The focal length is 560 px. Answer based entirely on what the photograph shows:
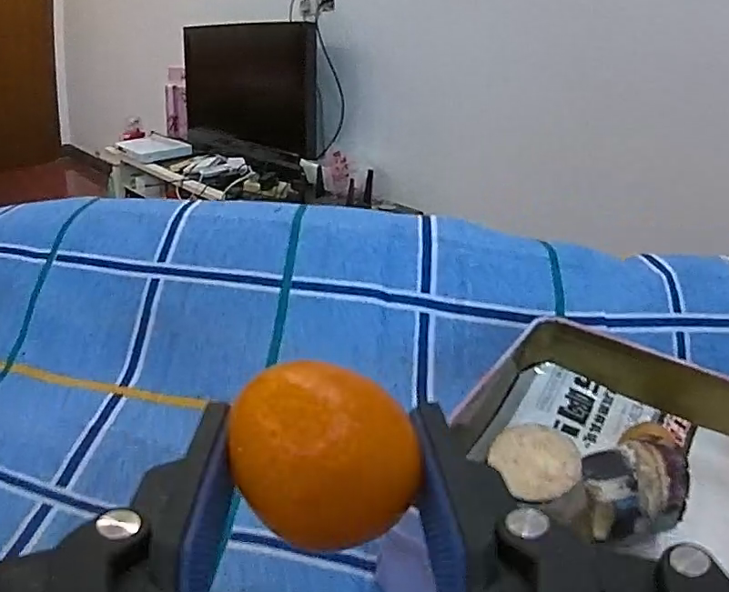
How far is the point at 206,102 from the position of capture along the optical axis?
2052 mm

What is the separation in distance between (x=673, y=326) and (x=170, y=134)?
2.49 m

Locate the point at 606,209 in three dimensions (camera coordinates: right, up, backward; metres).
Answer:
(0.580, 0.201, -1.233)

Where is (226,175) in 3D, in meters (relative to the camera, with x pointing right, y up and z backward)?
(-0.465, 0.410, -1.818)

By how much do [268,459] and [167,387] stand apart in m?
0.20

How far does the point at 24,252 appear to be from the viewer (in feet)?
1.04

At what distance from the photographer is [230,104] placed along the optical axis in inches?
76.54

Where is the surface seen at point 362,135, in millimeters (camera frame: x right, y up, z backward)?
(-2, 507, -1723)

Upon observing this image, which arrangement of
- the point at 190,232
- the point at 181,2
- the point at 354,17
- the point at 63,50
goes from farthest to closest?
the point at 63,50 → the point at 181,2 → the point at 354,17 → the point at 190,232

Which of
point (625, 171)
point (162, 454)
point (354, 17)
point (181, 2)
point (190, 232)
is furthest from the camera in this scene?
point (181, 2)

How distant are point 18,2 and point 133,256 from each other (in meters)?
4.46

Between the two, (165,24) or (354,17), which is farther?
(165,24)

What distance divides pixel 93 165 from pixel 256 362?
13.110 ft

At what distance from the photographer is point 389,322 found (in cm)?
30.0

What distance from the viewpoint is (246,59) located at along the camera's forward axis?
5.879ft

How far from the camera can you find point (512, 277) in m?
0.31

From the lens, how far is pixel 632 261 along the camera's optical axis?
1.056 feet

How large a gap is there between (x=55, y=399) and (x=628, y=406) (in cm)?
29.3

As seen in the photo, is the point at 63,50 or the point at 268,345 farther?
the point at 63,50

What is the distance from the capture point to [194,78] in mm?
2062

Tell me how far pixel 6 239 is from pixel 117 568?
34.0 cm

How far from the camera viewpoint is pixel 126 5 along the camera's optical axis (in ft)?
8.80

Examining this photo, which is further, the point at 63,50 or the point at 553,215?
the point at 63,50
